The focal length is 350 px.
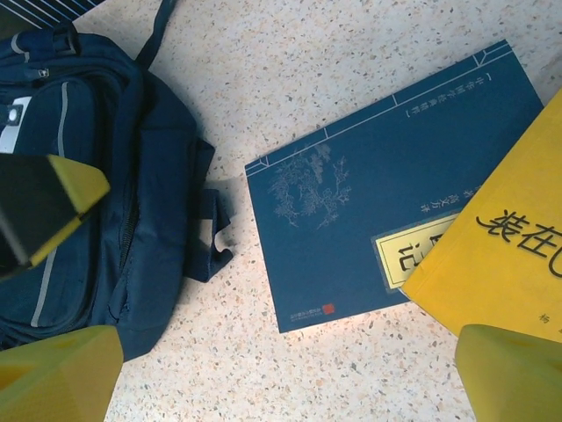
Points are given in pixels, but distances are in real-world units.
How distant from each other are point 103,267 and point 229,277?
0.096 m

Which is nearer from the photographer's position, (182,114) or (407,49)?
(407,49)

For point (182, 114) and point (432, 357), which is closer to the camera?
point (432, 357)

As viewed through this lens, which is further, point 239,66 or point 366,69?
point 239,66

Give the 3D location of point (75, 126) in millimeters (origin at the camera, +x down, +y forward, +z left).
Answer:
(-71, 272, 165)

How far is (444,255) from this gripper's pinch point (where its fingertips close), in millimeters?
113

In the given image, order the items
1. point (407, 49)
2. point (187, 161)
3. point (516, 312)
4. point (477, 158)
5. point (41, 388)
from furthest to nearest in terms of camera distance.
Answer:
point (187, 161) > point (407, 49) > point (477, 158) > point (516, 312) > point (41, 388)

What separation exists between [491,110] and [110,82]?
28.9 cm

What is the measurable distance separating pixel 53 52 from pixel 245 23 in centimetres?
17.9

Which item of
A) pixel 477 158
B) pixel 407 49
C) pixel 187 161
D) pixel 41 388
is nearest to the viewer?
pixel 41 388

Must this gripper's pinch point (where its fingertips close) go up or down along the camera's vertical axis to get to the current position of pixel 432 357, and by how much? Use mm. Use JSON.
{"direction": "down", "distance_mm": 46}

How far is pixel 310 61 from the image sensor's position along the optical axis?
266 mm

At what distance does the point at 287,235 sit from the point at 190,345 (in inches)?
5.00

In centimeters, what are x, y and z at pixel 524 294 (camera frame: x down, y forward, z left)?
(3.7, 15.7, -11.2)

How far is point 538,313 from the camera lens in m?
0.153

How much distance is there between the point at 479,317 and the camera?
163mm

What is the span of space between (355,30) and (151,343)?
0.293m

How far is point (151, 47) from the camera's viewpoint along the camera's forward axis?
36.6 cm

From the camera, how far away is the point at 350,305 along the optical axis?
208 millimetres

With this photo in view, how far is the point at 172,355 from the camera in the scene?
286mm

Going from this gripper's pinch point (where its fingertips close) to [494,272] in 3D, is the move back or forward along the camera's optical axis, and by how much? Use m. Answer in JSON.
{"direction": "forward", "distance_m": 0.070}

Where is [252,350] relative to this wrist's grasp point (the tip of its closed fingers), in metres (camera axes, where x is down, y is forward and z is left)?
(0.064, 0.157, 0.023)

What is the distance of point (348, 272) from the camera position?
0.213m

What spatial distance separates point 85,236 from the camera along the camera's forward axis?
0.267 meters

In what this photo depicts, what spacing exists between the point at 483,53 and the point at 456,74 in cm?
1.8

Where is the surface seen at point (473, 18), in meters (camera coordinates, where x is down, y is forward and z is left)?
(-0.122, 0.211, -0.119)

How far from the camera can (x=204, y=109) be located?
315mm
